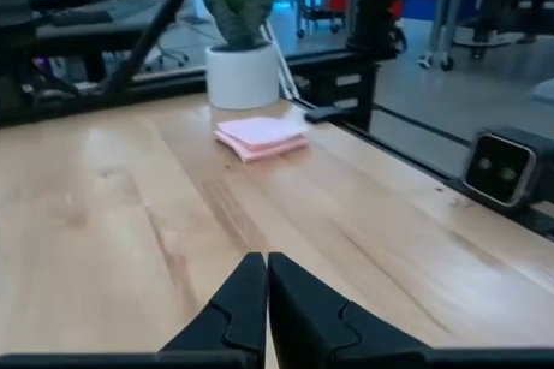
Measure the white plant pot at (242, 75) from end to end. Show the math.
Real size ≈ 9.6 cm
Opposite edges: (206, 81), (279, 73)
Size in the image = sqrt((279 - 206)^2 + (81 - 73)^2) = 73 px
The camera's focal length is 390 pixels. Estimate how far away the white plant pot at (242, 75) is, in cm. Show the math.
Depth = focal length * real size / size in the image = 390 * 9.6 / 73 = 51.3 cm
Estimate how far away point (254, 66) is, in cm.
48.5
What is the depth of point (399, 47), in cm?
68.4
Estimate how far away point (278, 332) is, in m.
0.09
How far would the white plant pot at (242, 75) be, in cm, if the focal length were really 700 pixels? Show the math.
Depth = focal length * real size / size in the image = 700 * 9.6 / 73 = 92.1 cm
